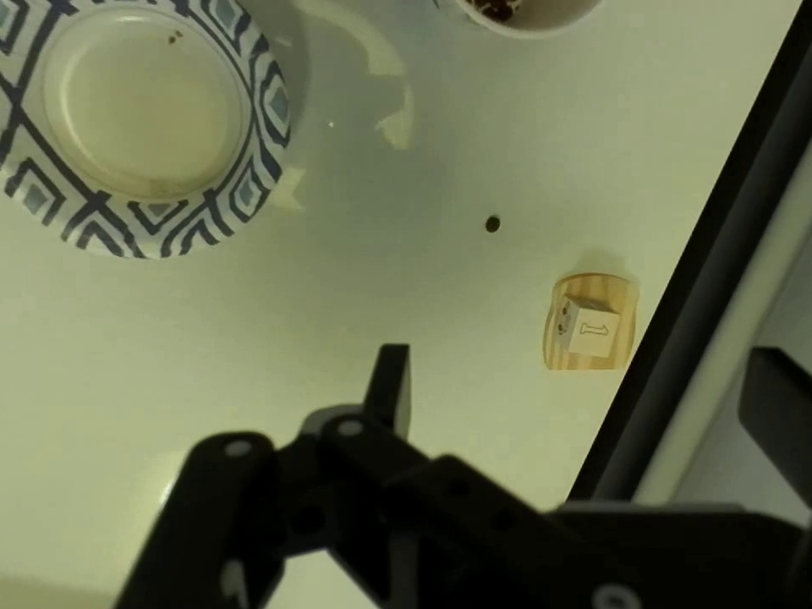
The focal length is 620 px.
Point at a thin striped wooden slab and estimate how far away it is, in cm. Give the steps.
Location: (611, 290)
Edge pixels: (586, 369), (594, 273)
Size in pixels = √((594 - 586)² + (369 - 273)²) = 96 px
Physical size ≈ 6.9 cm
Depth = focal length · physical size / size in pixels = 620 · 6.9 / 96 = 44.6 cm
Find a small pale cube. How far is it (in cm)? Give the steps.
Location: (588, 322)
Edge pixels: (558, 322), (616, 334)
Size in pixels = √((616 - 558)² + (334 - 322)²) = 59 px
Physical size ≈ 3.8 cm
Depth = focal length · physical size / size in pixels = 620 · 3.8 / 59 = 39.9 cm
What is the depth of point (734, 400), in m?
0.465
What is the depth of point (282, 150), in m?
0.331
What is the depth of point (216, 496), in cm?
9.5
